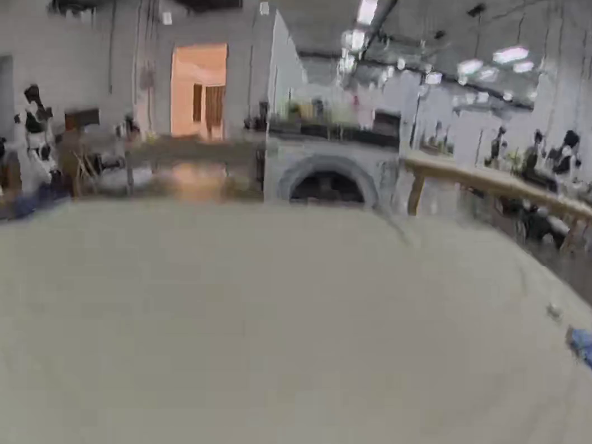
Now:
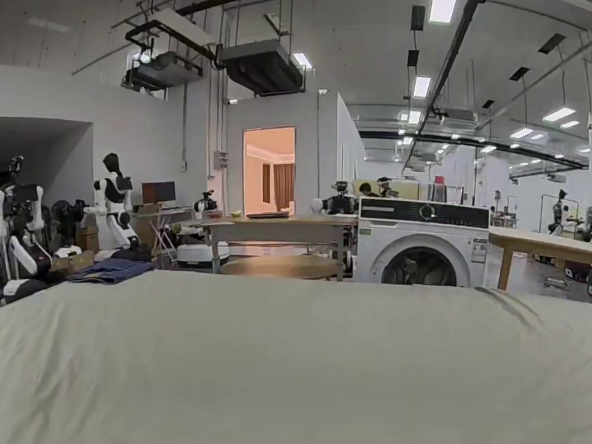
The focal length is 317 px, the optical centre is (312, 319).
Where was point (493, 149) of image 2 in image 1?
[438, 79]
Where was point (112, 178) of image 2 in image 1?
[33, 109]
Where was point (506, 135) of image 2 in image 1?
[454, 68]
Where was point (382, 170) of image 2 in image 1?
[319, 93]
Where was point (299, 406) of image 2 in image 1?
[154, 312]
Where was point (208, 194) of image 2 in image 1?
[131, 119]
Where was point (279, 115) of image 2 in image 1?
[212, 33]
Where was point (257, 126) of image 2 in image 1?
[188, 44]
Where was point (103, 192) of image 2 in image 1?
[24, 125]
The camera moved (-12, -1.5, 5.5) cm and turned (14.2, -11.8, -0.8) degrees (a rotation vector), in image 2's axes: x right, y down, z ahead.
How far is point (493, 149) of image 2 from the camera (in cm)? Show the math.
Same point in image 1: (438, 79)
Lens distortion: too large to triangulate
Depth by eye ≈ 627.4 cm
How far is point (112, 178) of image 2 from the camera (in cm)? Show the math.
Same point in image 1: (33, 109)
Lens distortion: too large to triangulate
Depth by eye ≈ 300.7 cm
